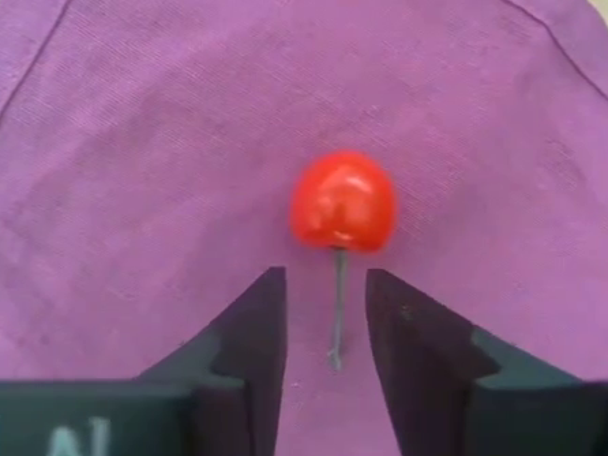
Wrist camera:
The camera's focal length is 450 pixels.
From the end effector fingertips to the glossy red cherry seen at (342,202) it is 2.3 cm.
